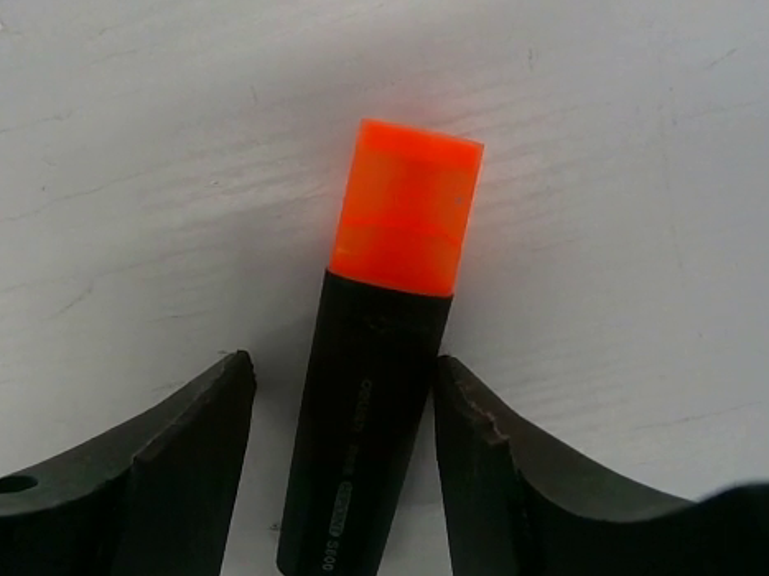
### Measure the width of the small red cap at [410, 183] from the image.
Close to 2.5 centimetres.

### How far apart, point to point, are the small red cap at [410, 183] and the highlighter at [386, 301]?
Around 2.4 centimetres, point to point.

